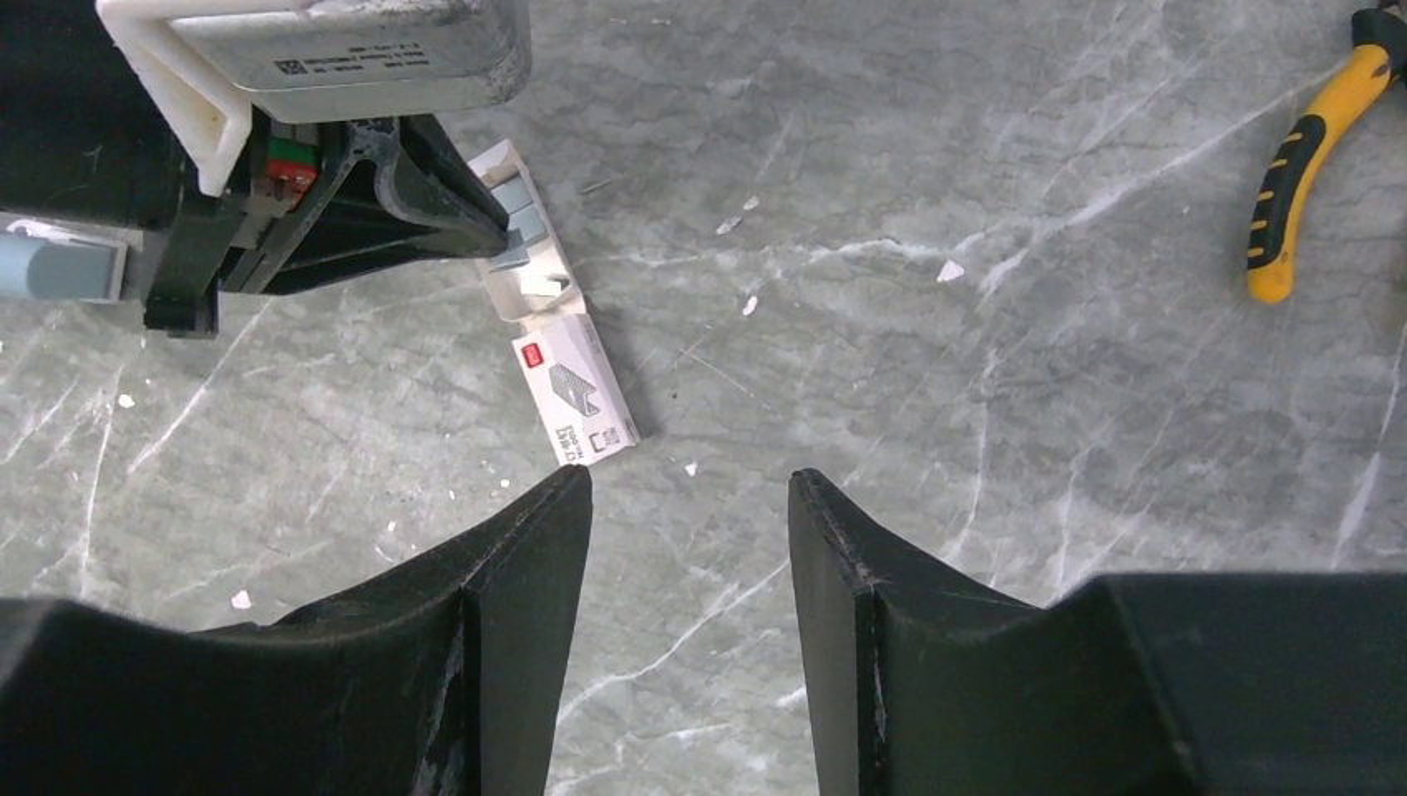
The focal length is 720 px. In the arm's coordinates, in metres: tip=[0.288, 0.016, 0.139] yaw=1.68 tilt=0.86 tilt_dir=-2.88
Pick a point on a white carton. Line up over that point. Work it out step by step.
White carton: at (535, 291)
Spot straight below the gripper: (765, 435)
Gap right in the picture ~ -0.090 m
Gap up in the picture ~ 0.057 m
Picture right, in the arm's axes = (cos(yaw), sin(yaw)) = (cos(1.68), sin(1.68)) = (-0.109, 0.994)
Picture up, in the arm's axes = (-sin(yaw), cos(yaw)) = (-0.994, -0.109)
Move = gap right * picture right + gap up * picture up = -0.090 * (-0.109, 0.994) + 0.057 * (-0.994, -0.109) = (-0.047, -0.096) m
Target = tip + move = (0.288, 0.016) + (-0.047, -0.096) = (0.241, -0.080) m
Distance to move = sqrt((-0.047)**2 + (-0.096)**2) = 0.107 m
Lined up before moving (within 0.02 m)? 0.107 >= 0.02, so no
